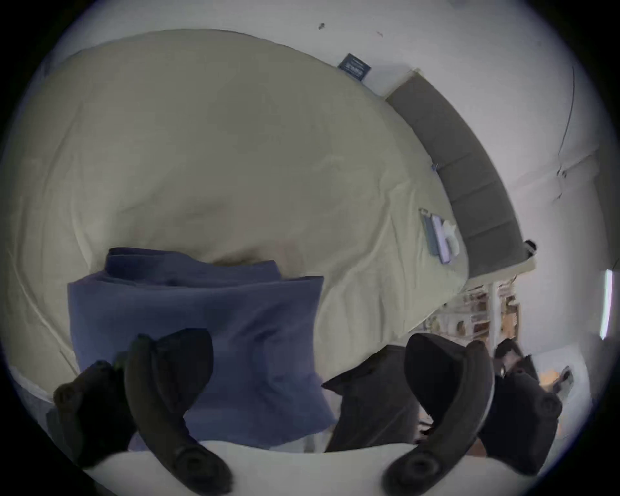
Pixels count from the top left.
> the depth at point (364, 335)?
9 inches
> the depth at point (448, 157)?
24 inches
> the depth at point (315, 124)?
12 inches
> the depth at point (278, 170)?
9 inches
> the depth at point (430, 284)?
15 inches
